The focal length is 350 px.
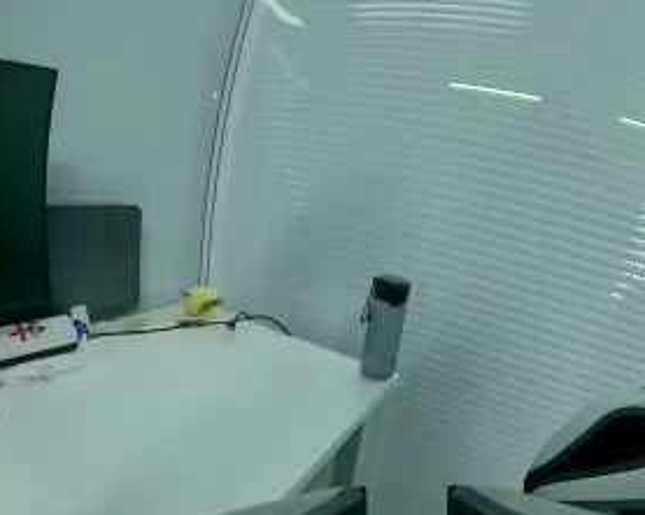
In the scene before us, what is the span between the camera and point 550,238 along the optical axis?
57.4 cm

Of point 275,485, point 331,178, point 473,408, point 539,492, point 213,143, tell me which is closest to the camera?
point 539,492

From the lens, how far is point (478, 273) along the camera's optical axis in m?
0.649

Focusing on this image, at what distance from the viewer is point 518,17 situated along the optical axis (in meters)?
0.583

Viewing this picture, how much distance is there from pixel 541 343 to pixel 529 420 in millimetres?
178

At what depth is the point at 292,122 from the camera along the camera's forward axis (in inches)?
34.05

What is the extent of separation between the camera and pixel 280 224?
89.4 centimetres

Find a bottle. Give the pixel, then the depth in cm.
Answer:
(385, 325), 63.6 cm

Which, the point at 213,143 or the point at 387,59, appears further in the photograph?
the point at 213,143

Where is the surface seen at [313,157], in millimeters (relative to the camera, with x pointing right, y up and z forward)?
(-26, 234, 837)

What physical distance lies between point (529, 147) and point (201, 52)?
0.799 metres

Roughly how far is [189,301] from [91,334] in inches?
9.23

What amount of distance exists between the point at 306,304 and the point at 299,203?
0.790ft

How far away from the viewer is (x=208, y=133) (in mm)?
945

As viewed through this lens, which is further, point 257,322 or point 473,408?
point 257,322

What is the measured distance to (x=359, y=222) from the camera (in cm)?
78.2

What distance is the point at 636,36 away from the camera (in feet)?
1.515

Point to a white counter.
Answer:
[96,441]

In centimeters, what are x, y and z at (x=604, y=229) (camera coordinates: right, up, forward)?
(51.1, 7.2, 51.9)
